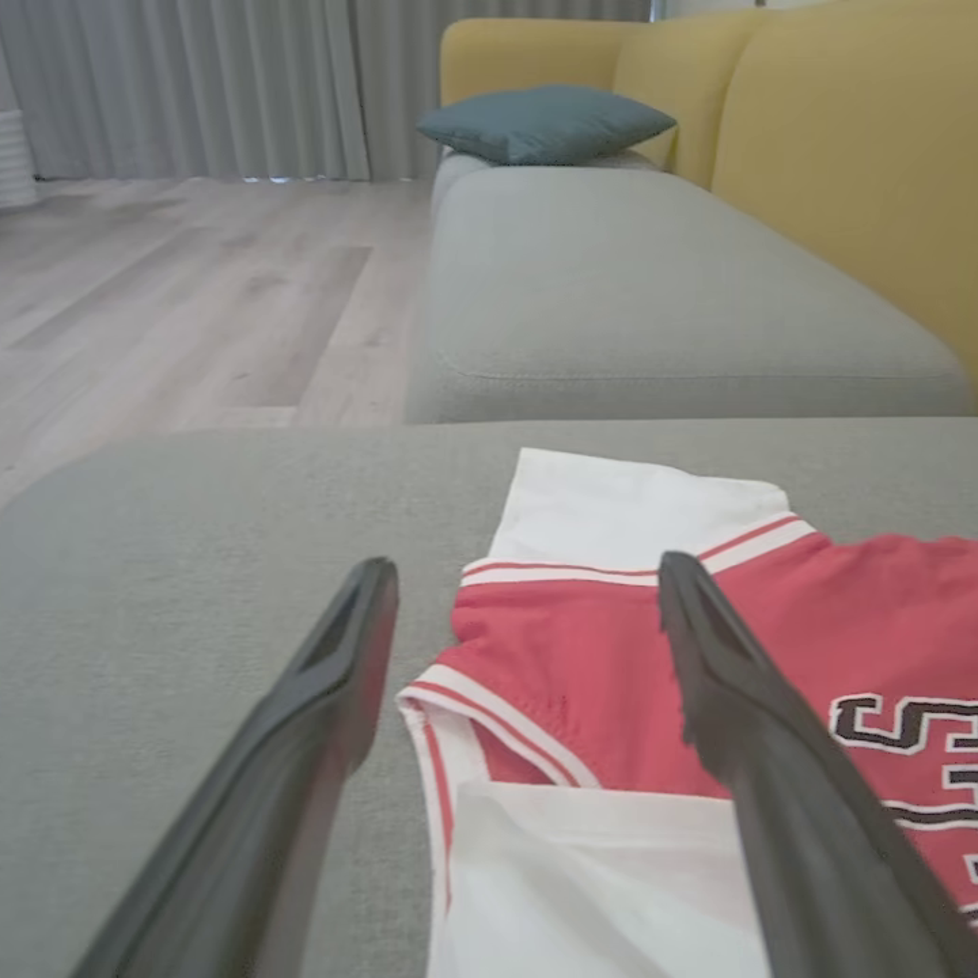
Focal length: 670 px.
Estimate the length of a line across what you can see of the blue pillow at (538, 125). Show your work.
Physical span ≈ 63.8 cm
Opposite edges: (419, 125), (673, 125)
Span in pixels = 673 − 419 = 254 px
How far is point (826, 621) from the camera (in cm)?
26.4
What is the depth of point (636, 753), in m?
0.222
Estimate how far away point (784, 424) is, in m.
0.439
